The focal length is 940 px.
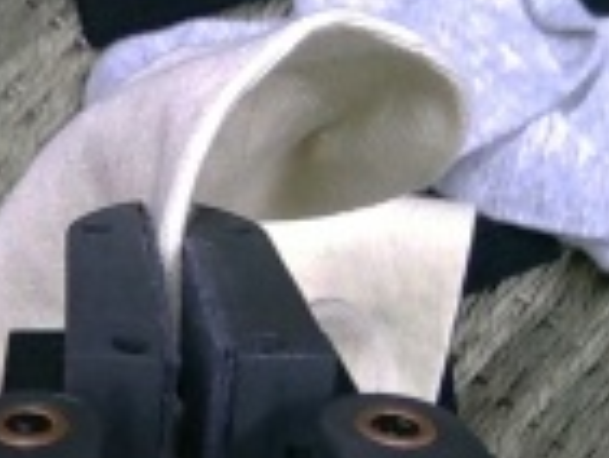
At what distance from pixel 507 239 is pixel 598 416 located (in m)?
0.054

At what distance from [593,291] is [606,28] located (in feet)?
0.237

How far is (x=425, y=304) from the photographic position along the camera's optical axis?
24.1 centimetres

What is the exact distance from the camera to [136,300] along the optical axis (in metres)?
0.092

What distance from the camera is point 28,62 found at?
0.284 meters

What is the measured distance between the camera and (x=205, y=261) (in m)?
0.101

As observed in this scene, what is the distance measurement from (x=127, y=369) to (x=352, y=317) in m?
0.157

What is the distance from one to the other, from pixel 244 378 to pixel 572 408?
21.1 cm

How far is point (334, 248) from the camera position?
0.781ft

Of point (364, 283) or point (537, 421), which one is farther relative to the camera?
point (537, 421)

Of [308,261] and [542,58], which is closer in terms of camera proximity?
[308,261]

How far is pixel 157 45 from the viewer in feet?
0.912

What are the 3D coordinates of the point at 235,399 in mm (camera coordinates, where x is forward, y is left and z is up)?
(83, 6, -15)

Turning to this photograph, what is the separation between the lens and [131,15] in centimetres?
28.2

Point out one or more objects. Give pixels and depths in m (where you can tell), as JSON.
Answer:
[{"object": "cream sock", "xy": [326, 174]}, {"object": "light grey sock", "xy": [585, 92], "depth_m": 0.276}]

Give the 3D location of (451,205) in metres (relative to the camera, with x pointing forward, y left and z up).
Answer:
(0.246, -0.035, 0.005)

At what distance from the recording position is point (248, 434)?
0.276ft
